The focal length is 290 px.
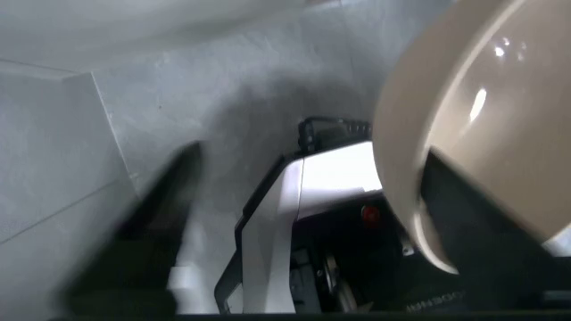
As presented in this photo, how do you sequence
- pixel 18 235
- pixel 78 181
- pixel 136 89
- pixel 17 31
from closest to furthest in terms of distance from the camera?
1. pixel 17 31
2. pixel 18 235
3. pixel 78 181
4. pixel 136 89

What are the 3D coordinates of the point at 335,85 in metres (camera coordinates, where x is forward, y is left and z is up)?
(0.648, -0.115, 0.176)

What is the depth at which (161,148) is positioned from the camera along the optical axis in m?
0.63

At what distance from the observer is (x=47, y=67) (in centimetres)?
39.6

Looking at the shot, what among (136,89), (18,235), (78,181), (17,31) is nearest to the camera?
(17,31)

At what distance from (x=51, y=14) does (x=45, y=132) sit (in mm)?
263

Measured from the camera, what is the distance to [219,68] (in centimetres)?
61.0

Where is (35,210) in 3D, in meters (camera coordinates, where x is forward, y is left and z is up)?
(0.389, 0.335, -0.063)

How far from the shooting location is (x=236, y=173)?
66.9 centimetres

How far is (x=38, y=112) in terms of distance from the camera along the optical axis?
430 mm

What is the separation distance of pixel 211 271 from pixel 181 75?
1.536ft

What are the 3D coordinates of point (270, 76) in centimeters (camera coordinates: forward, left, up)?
(62.7, 2.9, 18.9)

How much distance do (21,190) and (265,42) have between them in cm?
47.9

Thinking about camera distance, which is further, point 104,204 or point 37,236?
point 104,204

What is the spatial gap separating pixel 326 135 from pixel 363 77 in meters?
0.27

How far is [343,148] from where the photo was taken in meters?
0.44

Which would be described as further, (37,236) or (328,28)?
(328,28)

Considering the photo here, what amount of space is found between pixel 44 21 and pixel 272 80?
42.2 cm

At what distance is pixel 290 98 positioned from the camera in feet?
2.11

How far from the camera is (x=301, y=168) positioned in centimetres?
44.2

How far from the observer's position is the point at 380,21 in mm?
628

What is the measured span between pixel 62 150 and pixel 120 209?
0.17 metres

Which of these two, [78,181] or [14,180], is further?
[78,181]
